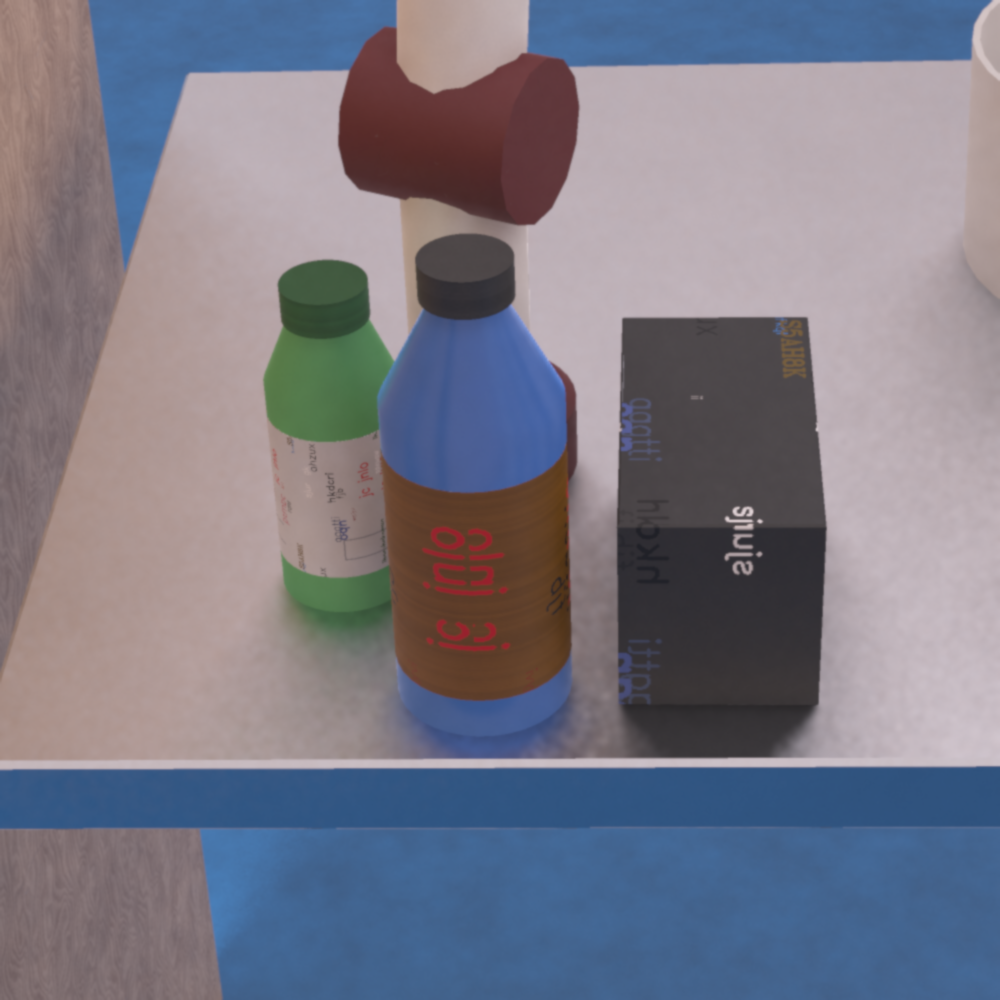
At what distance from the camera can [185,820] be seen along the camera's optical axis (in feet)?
2.79

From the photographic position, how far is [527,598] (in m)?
0.82

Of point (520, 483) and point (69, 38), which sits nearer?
point (520, 483)

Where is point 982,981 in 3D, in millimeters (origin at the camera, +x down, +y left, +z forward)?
(307, -307, 1640)

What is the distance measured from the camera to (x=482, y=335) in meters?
0.78

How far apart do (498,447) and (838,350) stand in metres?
0.29

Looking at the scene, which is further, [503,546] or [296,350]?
[296,350]

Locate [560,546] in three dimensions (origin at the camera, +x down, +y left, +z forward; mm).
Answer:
(15, -19, 820)

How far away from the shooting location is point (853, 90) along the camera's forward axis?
1.23 m

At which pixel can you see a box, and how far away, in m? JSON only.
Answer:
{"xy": [719, 513], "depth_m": 0.815}

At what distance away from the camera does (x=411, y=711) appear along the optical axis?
854 mm

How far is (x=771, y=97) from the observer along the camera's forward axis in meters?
1.22

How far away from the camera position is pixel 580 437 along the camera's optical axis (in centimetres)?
98.7

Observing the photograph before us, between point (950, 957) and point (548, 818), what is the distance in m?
0.88

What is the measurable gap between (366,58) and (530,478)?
17.7 centimetres

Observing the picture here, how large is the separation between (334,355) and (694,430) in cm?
12.2

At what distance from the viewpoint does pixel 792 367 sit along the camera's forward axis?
34.86 inches

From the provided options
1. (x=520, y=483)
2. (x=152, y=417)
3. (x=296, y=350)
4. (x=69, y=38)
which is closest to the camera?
(x=520, y=483)
